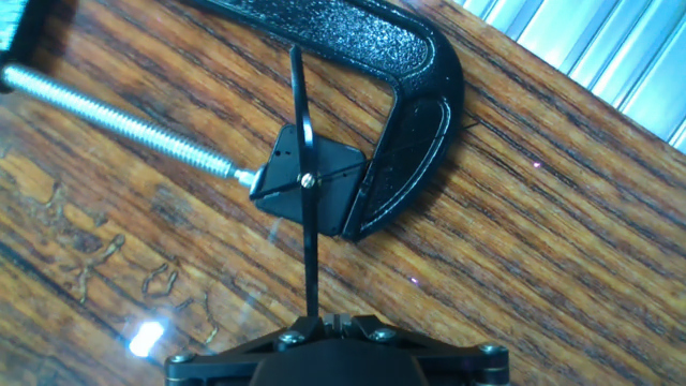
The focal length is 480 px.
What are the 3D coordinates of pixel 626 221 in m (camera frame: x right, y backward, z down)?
(0.173, -0.300, 0.020)

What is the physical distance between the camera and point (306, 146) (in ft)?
0.896

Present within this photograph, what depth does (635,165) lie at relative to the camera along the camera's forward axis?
0.297m

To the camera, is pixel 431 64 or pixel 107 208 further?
pixel 107 208

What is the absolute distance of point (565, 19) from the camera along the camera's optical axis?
0.292 meters

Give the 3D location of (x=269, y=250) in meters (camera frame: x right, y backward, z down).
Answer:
(-0.049, -0.306, 0.039)

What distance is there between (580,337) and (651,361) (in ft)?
0.160

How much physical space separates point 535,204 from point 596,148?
0.049 m

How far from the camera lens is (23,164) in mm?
304

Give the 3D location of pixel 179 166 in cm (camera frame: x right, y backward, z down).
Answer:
(-10.4, -30.2, -1.4)

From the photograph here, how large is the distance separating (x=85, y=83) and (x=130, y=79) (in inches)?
1.09

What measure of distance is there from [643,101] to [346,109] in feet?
0.591

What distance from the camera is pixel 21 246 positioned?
30.9cm

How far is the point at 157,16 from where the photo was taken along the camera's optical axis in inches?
11.59

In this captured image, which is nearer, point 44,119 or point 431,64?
point 431,64

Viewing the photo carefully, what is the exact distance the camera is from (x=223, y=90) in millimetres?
298

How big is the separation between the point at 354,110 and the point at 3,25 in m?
0.208

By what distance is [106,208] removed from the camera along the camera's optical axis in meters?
0.305

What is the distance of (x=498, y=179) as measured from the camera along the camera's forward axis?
0.299 m

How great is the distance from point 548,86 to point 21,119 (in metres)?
0.324

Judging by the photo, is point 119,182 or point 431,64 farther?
point 119,182
